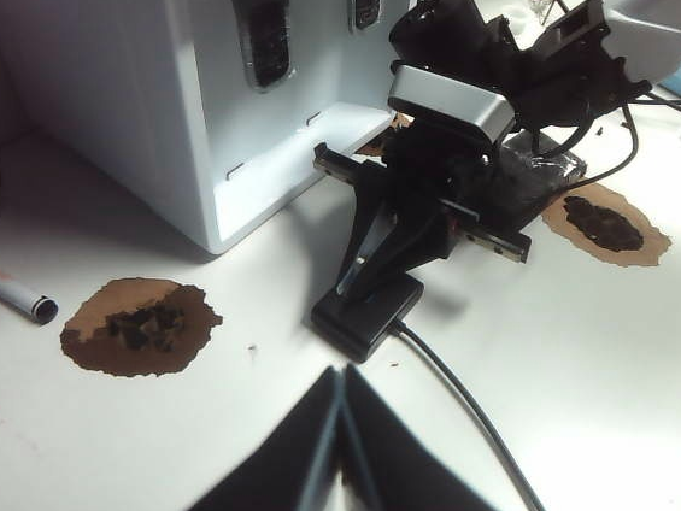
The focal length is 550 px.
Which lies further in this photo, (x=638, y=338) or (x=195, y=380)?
(x=638, y=338)

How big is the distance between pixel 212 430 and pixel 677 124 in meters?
0.547

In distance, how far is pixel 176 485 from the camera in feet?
1.068

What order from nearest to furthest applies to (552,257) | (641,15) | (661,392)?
(641,15) → (661,392) → (552,257)

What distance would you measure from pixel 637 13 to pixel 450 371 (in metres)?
0.254

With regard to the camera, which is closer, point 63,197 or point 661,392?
point 661,392

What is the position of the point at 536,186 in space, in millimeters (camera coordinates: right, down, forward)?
(163, -57, 453)

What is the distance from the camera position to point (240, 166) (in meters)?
0.469

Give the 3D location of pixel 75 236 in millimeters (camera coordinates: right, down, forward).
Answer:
(-213, -15, 441)

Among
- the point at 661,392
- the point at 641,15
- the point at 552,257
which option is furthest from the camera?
the point at 552,257

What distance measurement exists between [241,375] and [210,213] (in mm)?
116

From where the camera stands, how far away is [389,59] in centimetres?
48.8

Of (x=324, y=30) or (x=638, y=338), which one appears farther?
(x=324, y=30)

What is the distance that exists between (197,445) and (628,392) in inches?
11.28

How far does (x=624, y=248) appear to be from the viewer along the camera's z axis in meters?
0.458

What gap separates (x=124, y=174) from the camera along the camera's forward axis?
0.440m

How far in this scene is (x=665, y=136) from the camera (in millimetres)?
557

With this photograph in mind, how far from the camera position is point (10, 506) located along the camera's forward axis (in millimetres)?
314

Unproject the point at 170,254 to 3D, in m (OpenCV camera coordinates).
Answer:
(-0.135, -0.001, 0.433)

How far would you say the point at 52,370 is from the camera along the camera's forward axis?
0.368 metres

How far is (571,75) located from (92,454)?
1.287ft

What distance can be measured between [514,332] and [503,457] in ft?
0.309

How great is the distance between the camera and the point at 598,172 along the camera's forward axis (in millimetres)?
517
